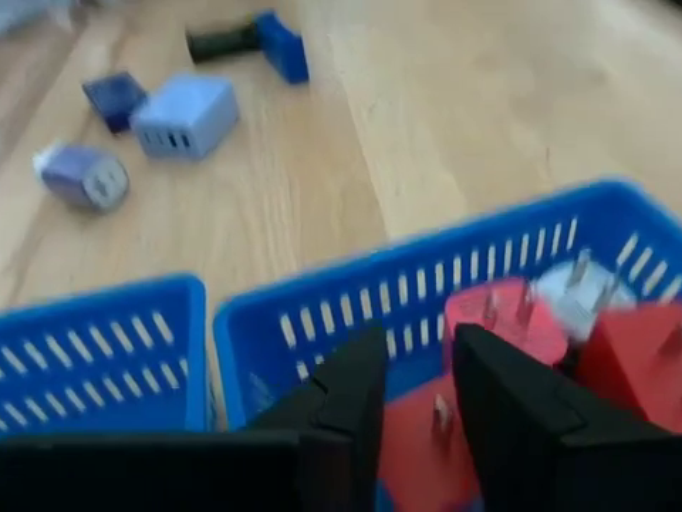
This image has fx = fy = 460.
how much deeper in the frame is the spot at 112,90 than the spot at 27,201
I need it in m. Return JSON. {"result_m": 0.053}
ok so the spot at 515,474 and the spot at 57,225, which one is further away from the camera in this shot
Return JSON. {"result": "spot at 57,225"}
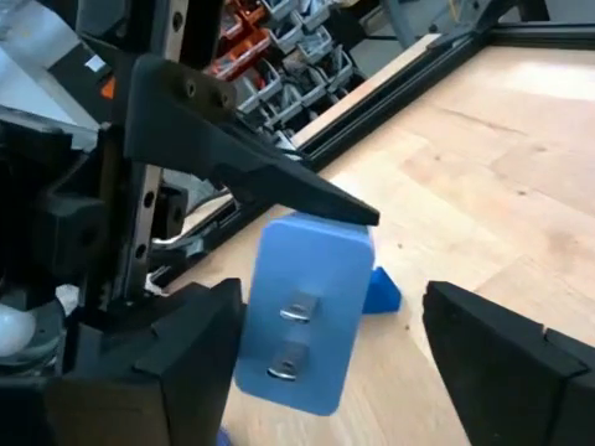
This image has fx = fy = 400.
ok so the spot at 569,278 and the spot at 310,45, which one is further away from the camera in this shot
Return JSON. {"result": "spot at 310,45"}
